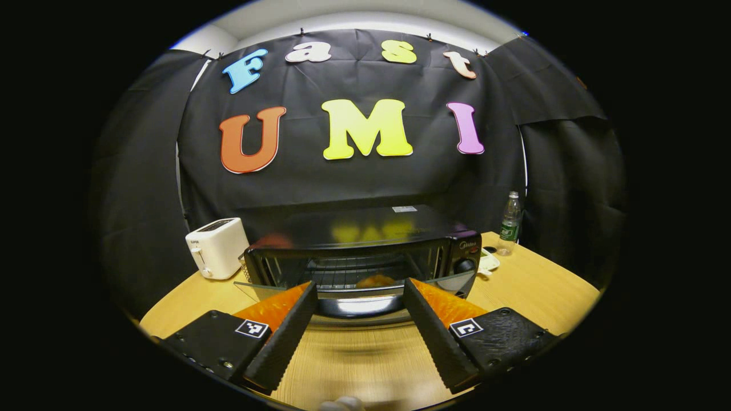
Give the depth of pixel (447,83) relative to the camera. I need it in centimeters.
It's roughly 56.3 cm from the lens.
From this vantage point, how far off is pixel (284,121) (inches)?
I'd say 21.2 in.
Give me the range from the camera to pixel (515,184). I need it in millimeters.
Approximately 617 mm.
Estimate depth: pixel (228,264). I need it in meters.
Roughly 0.372 m.
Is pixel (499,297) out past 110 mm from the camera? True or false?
True.
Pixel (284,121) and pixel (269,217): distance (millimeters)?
They're about 397 mm apart.
